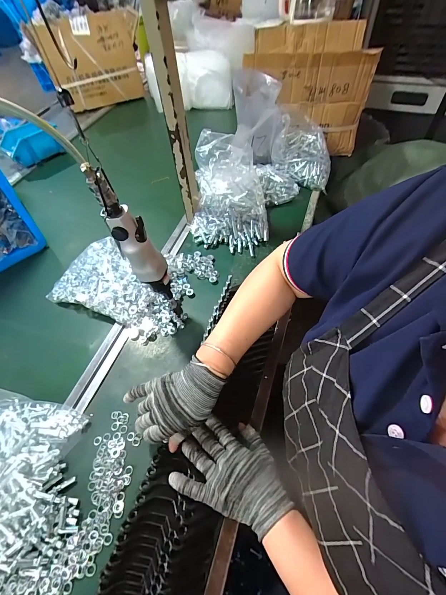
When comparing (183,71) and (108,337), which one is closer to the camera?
(108,337)

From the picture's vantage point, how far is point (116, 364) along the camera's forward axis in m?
0.523

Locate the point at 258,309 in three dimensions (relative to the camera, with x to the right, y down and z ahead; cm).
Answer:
(5.3, 1.8, 41.8)

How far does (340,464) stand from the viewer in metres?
0.238

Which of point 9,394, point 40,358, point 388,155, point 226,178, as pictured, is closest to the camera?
point 9,394

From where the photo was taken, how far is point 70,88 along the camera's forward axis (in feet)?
3.854

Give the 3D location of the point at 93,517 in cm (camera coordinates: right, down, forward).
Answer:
(-17.8, 30.2, 38.9)

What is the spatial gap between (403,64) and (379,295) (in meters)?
2.212

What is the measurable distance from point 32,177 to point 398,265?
3.720 ft

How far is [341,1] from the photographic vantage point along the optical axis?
1.380 meters

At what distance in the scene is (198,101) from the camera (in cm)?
115.8

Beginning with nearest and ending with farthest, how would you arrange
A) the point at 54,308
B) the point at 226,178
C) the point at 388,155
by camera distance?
the point at 54,308 < the point at 226,178 < the point at 388,155

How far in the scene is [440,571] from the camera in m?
0.178

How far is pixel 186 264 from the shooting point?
25.25 inches

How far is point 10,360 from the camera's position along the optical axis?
54.8 cm

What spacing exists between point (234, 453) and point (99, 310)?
0.371 meters

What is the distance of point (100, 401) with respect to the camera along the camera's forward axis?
0.483 meters

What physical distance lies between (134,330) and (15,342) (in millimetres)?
249

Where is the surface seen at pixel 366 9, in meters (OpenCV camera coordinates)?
(0.655, -1.313, 1.292)

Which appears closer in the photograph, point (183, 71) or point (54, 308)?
point (54, 308)

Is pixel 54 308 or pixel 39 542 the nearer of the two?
pixel 39 542

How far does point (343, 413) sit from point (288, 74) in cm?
84.7

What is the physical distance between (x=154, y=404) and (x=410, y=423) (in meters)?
0.302
